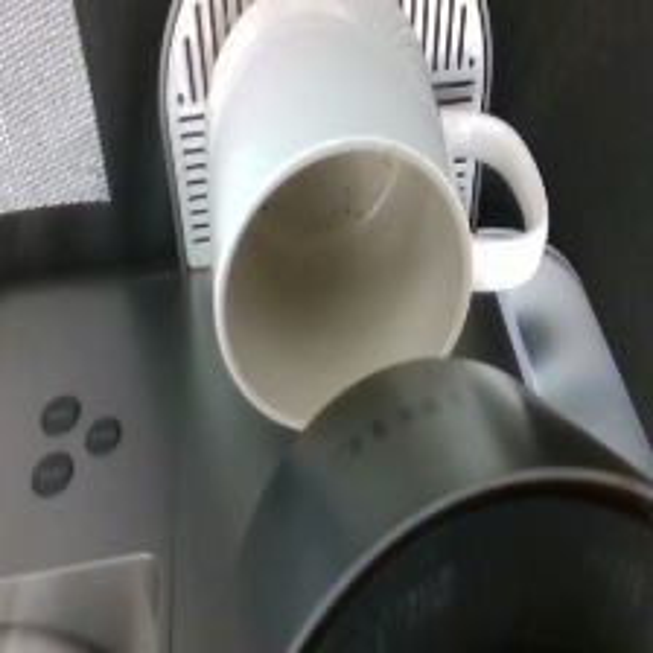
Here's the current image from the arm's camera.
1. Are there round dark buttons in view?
yes, three
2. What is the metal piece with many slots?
a drip tray
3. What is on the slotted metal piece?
a white mug
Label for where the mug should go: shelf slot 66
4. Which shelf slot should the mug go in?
slot 66
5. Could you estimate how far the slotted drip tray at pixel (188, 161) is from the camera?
About 32.8 centimeters
